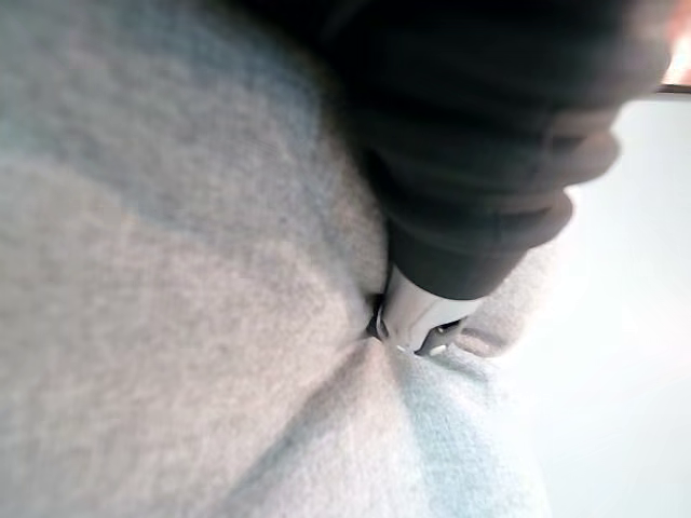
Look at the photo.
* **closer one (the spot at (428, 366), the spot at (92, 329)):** spot at (92, 329)
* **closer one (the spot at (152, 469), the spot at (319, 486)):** spot at (152, 469)
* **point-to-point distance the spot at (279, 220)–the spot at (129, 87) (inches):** 1.2
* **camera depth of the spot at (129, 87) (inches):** 1.9
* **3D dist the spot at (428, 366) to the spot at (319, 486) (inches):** 1.9
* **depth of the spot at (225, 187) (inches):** 2.4
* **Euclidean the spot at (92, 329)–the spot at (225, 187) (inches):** 1.2
